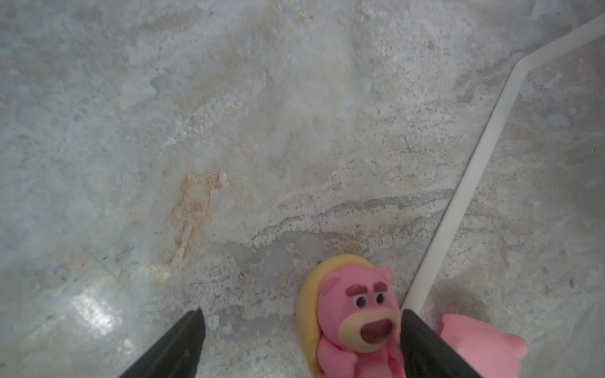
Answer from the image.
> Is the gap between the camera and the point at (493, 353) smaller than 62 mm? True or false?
False.
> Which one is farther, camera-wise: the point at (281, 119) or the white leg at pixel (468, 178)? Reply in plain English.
The farther one is the white leg at pixel (468, 178).
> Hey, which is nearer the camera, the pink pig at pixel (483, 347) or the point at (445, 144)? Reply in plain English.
The pink pig at pixel (483, 347), I think.
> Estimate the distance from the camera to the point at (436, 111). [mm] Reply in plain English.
156 mm or so.
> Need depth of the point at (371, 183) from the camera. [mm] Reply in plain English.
Looks like 139 mm.
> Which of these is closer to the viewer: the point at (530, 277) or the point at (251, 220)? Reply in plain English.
Pretty sure it's the point at (251, 220).
